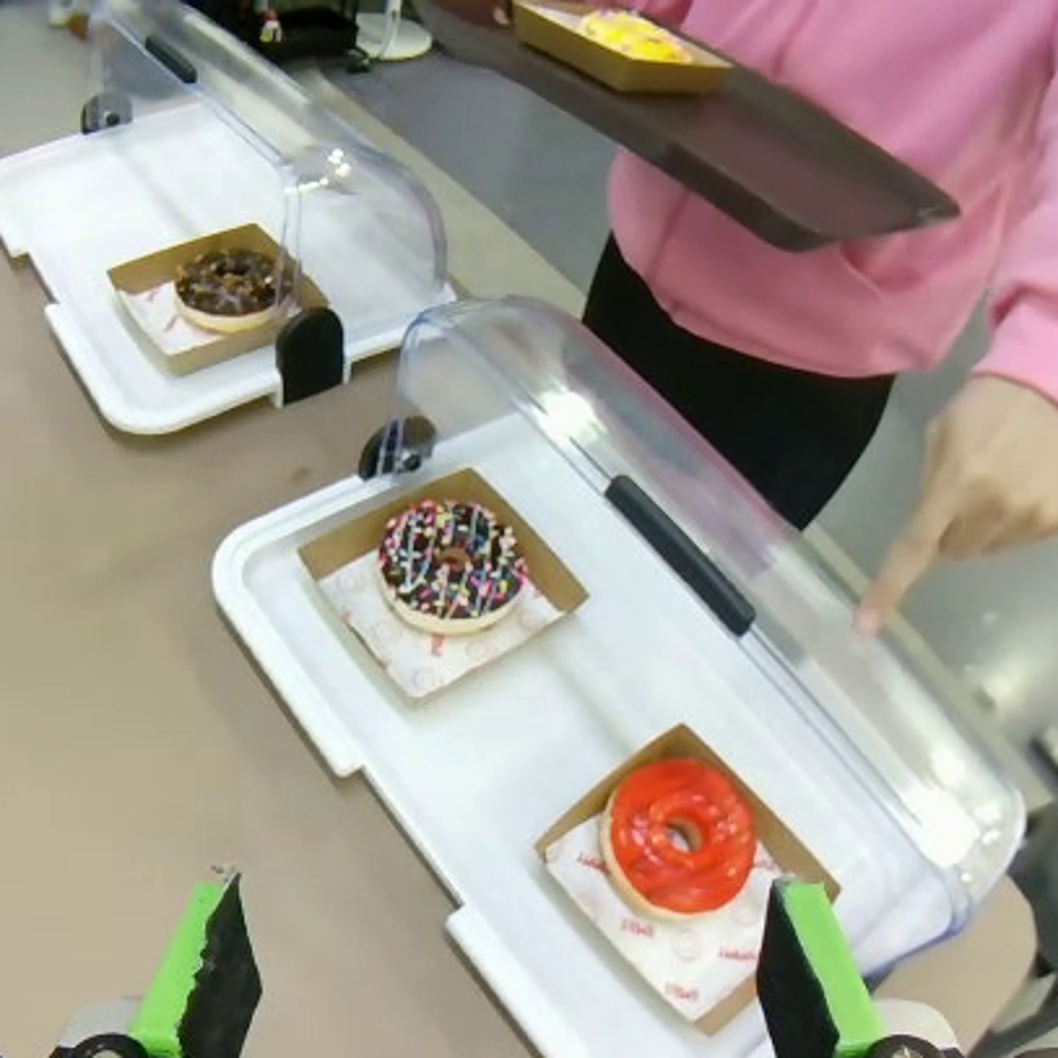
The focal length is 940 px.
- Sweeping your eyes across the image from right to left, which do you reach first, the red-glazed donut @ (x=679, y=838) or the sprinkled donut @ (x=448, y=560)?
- the red-glazed donut
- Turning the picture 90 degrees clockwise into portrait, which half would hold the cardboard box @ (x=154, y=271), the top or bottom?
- top
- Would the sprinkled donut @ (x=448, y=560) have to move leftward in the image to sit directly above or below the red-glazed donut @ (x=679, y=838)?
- no
